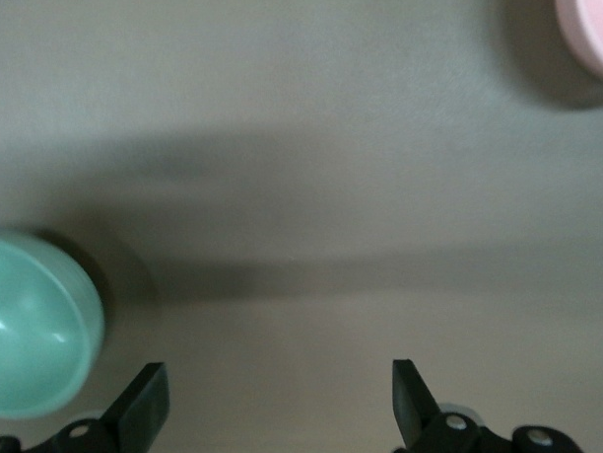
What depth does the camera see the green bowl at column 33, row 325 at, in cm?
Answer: Approximately 28.8 centimeters
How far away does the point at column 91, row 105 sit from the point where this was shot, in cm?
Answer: Approximately 26.3 centimeters
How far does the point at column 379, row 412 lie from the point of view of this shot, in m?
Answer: Approximately 0.310 meters
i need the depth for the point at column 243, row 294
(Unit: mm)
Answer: Approximately 293 millimeters
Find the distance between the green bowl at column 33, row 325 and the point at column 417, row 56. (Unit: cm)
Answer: Approximately 33.3 centimeters
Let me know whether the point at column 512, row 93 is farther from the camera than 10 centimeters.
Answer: Yes
